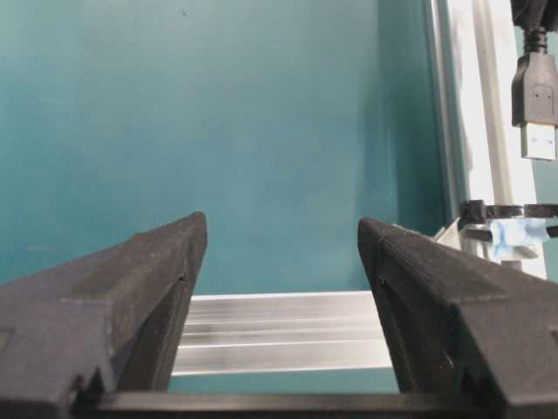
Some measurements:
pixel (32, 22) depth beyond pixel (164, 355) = 14.1 cm.
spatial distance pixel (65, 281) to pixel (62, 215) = 14.8 cm.
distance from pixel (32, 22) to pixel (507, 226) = 23.4 cm.
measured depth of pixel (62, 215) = 24.8 cm.
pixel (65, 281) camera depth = 11.0 cm.
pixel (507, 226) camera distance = 21.3 cm.
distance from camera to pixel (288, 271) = 24.8 cm.
